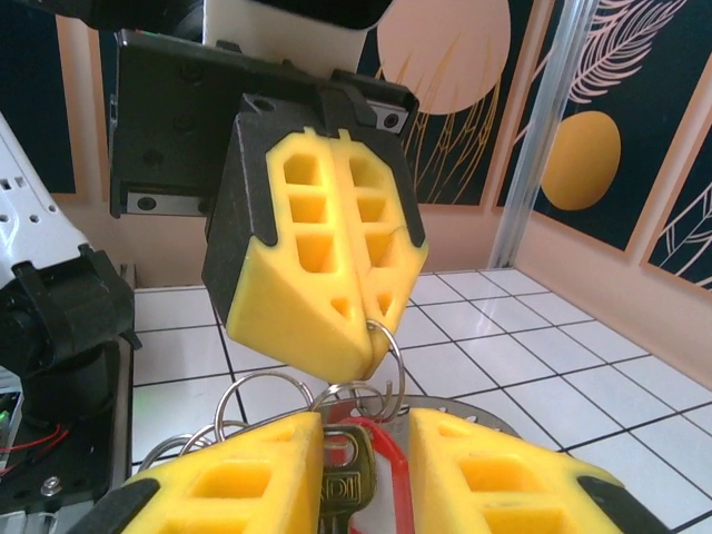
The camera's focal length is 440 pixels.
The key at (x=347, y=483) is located 1.3 cm from the end effector's fingertips.
